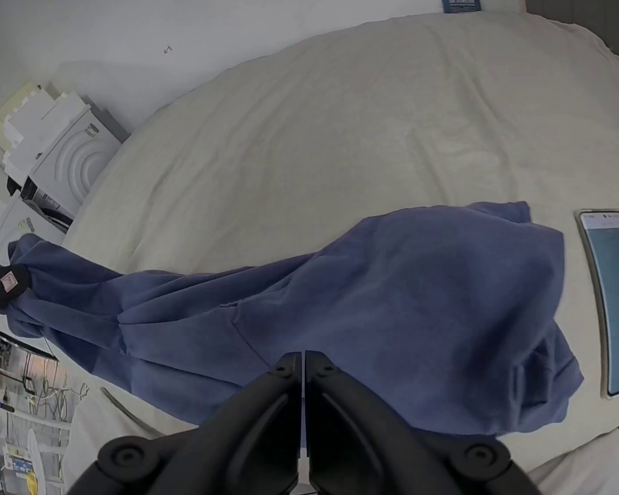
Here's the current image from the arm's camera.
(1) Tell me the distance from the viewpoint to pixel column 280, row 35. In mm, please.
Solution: About 793 mm.
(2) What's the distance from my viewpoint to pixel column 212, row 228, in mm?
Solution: About 299 mm.
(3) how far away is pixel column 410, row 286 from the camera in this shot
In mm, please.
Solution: About 151 mm.
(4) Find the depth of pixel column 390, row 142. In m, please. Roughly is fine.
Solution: About 0.26 m.
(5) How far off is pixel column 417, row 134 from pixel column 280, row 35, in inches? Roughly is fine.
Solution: About 38 in.
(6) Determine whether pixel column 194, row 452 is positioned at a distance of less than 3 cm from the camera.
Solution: Nope.
